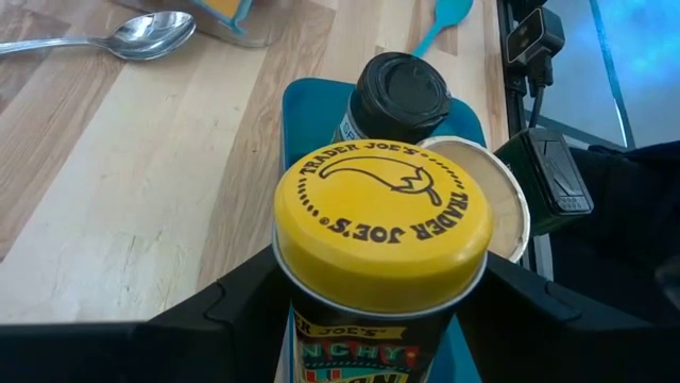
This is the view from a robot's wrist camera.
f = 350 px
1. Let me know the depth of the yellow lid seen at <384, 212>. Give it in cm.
6.8 centimetres
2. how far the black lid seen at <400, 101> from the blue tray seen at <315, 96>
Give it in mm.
76 millimetres
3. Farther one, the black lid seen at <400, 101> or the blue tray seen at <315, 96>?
the blue tray
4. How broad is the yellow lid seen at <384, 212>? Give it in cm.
4.4 centimetres
